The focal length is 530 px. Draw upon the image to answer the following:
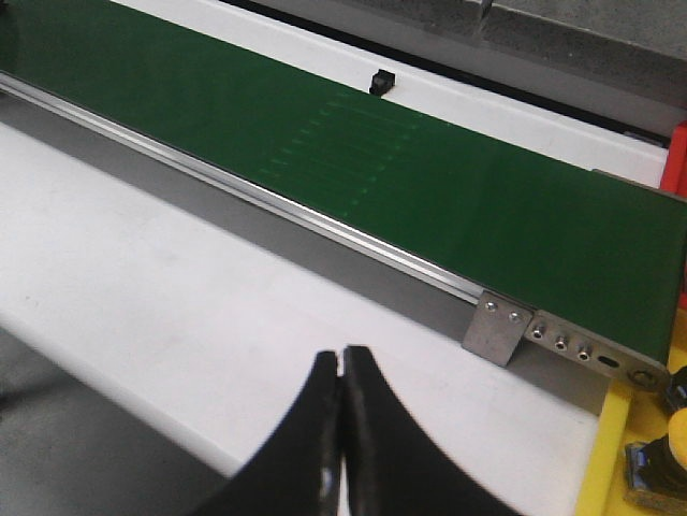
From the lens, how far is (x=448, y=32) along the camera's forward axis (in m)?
0.58

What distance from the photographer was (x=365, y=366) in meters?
0.10

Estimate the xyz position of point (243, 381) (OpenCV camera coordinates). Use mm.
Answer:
(-67, 93, 366)

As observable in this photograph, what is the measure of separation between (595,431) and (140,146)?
0.40 m

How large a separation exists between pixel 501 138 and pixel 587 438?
0.31 metres

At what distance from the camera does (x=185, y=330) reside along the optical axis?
391 mm

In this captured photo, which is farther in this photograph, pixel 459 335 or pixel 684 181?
pixel 684 181

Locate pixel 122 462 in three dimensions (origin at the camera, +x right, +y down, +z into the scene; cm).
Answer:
(-43.8, 43.7, 107.4)

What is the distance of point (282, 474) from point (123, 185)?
18.44 inches

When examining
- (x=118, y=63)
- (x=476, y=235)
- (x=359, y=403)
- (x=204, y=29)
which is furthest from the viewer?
(x=204, y=29)

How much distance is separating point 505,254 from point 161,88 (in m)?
0.32

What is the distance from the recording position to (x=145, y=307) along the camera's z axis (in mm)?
403

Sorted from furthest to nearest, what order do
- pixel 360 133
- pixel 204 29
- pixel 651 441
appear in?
pixel 204 29 > pixel 360 133 > pixel 651 441

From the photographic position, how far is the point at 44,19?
1.771 feet

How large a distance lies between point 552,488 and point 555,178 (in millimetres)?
218

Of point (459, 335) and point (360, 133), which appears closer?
point (459, 335)

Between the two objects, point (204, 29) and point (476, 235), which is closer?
point (476, 235)

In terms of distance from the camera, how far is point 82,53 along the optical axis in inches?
19.72

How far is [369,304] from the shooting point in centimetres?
41.1

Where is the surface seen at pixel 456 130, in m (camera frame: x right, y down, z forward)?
(0.097, -0.096, 0.442)

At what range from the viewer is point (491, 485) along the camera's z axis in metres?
0.33

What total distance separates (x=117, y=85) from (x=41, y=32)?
0.13 meters

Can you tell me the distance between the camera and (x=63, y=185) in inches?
19.12
